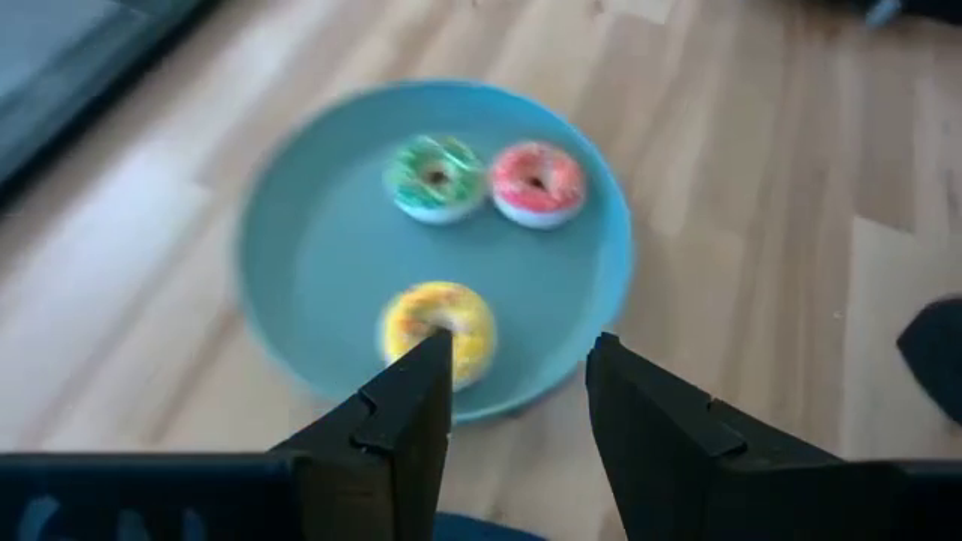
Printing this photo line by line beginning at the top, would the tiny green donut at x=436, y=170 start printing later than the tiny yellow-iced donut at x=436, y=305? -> No.
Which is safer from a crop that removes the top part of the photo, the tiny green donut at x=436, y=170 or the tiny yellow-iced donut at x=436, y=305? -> The tiny yellow-iced donut.
